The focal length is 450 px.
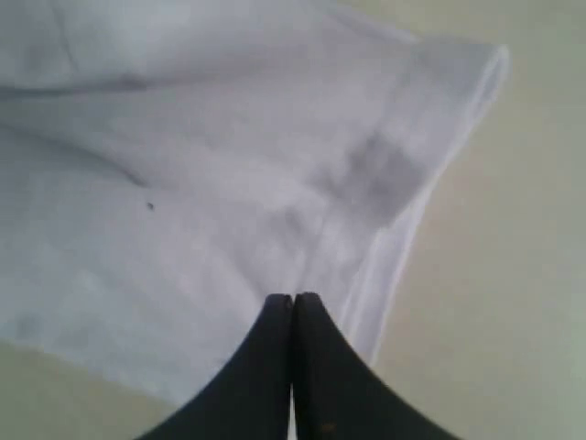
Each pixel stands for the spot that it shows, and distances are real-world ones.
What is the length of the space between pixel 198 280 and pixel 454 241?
0.115 metres

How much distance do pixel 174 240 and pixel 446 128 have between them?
127 mm

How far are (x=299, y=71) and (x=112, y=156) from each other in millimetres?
88

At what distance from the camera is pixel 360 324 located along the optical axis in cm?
20.3

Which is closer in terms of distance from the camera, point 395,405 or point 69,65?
point 395,405

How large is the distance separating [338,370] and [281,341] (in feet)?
0.048

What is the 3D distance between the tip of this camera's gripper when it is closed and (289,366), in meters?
0.030

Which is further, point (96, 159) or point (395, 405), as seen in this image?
point (96, 159)

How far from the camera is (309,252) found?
20.0 centimetres

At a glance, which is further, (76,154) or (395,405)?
(76,154)

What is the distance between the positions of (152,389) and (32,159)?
11.5 centimetres

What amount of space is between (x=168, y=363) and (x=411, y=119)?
6.04 inches

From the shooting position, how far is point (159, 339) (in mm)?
207

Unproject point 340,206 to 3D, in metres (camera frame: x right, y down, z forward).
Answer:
(0.021, 0.002, 0.197)

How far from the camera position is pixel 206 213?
19.9 cm

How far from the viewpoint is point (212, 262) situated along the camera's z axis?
202mm

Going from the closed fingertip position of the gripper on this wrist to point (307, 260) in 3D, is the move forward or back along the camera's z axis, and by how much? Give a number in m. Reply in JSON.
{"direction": "forward", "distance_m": 0.081}

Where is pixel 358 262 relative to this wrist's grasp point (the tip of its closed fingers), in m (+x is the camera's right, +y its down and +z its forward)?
(0.030, -0.005, 0.080)

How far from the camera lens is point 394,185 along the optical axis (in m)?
0.196

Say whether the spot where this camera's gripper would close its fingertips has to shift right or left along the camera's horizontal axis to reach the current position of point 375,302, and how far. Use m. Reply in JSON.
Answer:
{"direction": "right", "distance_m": 0.038}

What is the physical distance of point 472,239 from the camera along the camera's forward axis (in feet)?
0.648

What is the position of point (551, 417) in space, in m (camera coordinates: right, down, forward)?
(0.117, 0.096, 0.204)

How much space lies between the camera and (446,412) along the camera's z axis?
20.5 centimetres

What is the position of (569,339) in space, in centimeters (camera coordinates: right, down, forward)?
(12.2, 6.0, 20.0)

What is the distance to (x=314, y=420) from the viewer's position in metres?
0.065
